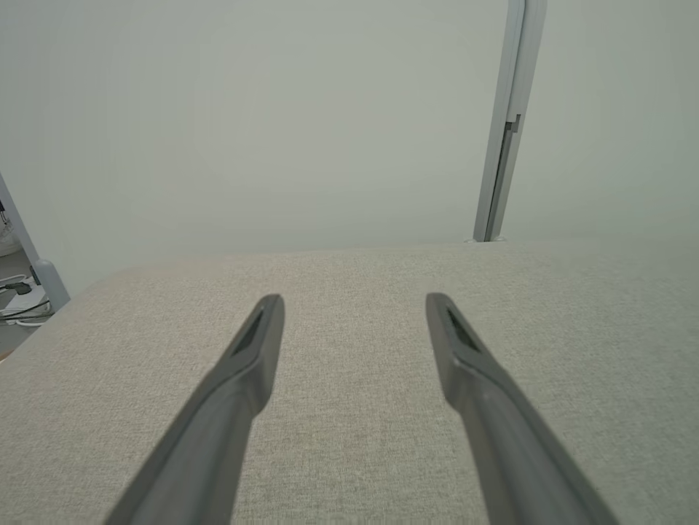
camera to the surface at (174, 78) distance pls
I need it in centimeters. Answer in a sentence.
Measured from the camera, the surface at (174, 78) is 64.3 cm away.
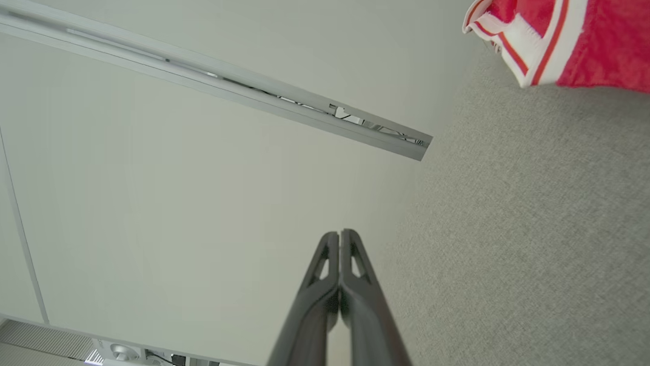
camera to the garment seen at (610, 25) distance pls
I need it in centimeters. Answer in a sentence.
Measured from the camera, the garment seen at (610, 25) is 13.8 cm away.
